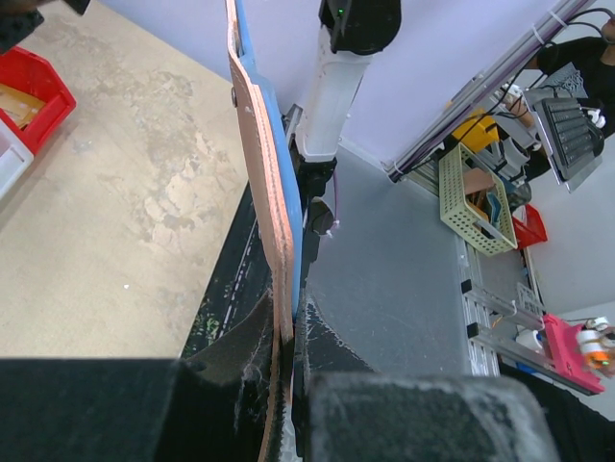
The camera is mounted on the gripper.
Is the spot at pixel <469, 271> nearer to the point the photo was taken from than the spot at pixel <252, 282>? Return a boolean.
false

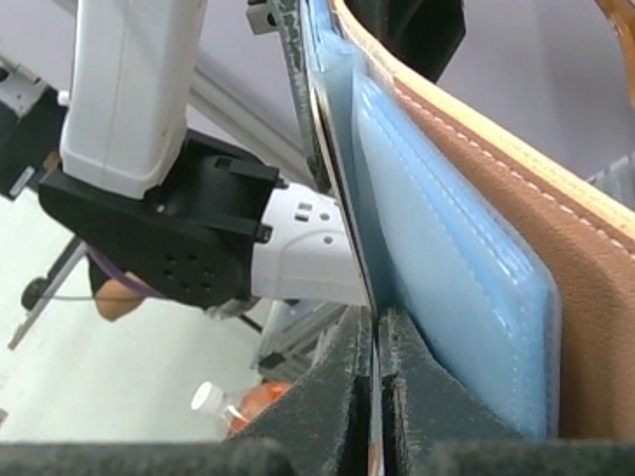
Is the spot at pixel <464, 154> nearer to the point the photo was taken from than the spot at pixel <2, 98>? Return a boolean.
true

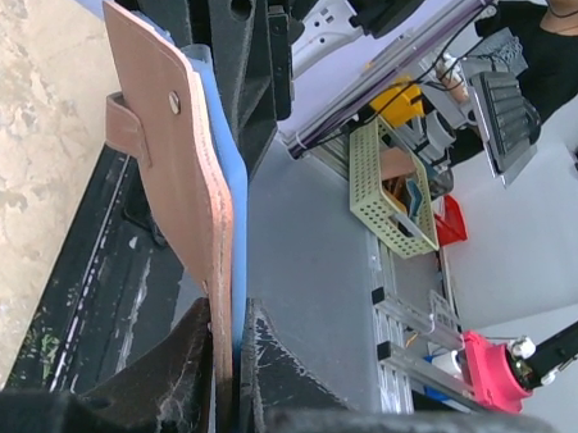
Is the spot at pixel <292, 377> nearer to the point the photo was taken from than the spot at pixel <383, 59>? Return a boolean.
true

